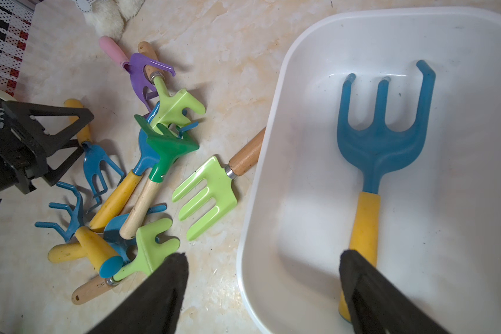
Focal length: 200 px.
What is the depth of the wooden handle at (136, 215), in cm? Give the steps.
Real size ≈ 8.4 cm
Edges: (124, 238), (155, 182)
Apparent size = √((155 − 124)² + (238 − 182)²) = 64 px
Distance = focal length × real size ÷ apparent size = 200 × 8.4 ÷ 64 = 26.2 cm
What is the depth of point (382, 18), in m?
0.154
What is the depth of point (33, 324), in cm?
33.0
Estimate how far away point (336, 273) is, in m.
0.187
